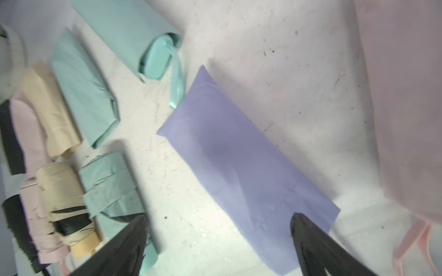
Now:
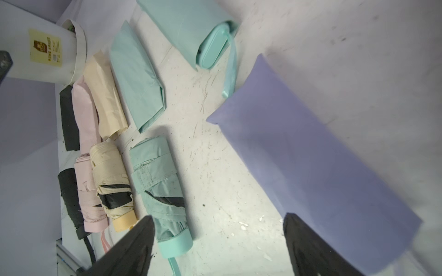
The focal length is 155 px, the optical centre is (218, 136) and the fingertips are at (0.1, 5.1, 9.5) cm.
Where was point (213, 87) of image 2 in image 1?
[164, 98]
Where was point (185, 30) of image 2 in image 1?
[123, 42]
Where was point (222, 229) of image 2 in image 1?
[184, 239]
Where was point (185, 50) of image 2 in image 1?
[127, 62]
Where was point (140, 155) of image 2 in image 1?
[91, 175]
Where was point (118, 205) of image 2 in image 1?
[75, 229]
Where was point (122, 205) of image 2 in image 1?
[80, 229]
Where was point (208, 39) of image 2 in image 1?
[150, 51]
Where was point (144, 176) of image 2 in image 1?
[97, 197]
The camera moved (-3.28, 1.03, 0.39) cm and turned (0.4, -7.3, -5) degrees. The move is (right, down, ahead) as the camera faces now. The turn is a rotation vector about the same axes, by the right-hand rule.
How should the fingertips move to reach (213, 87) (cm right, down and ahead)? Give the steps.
Same point in image 1: (164, 98)
Lens distortion: small
Without the rotation = (164, 98) rotated by (-0.4, 7.3, 5) degrees = (189, 97)
Disparity in x = 189 − 213 = -24 px
Pixels from centre = 189 − 218 = -29 px
Depth = (focal length × move right − pixels from centre × move ahead) / disparity = (155 × (-3.28) − (-29) × 0.39) / (-24) = (-508.4 − (-11.31)) / (-24) = -497.09 / (-24) = 20.7 cm
Right of the camera ≈ -0.7 cm
Down from the camera ≈ -6.1 cm
Offset = (right, down, depth) − fingertips = (-0.7, -6.1, 20.7) − (0.1, 5.1, 9.5) = (-0.8, -11.2, 11.2) cm
Is that point where the fingertips would close? no
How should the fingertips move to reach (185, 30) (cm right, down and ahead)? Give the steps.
Same point in image 1: (123, 42)
Lens distortion: small
Without the rotation = (123, 42) rotated by (-0.4, 7.3, 5) degrees = (156, 43)
Disparity in x = 156 − 185 = -29 px
Pixels from centre = 156 − 218 = -62 px
Depth = (focal length × move right − pixels from centre × move ahead) / disparity = (155 × (-3.28) − (-62) × 0.39) / (-29) = (-508.4 − (-24.18)) / (-29) = -484.22 / (-29) = 16.7 cm
Right of the camera ≈ -3.5 cm
Down from the camera ≈ -10.6 cm
Offset = (right, down, depth) − fingertips = (-3.5, -10.6, 16.7) − (0.1, 5.1, 9.5) = (-3.6, -15.7, 7.2) cm
Is that point where the fingertips would close? no
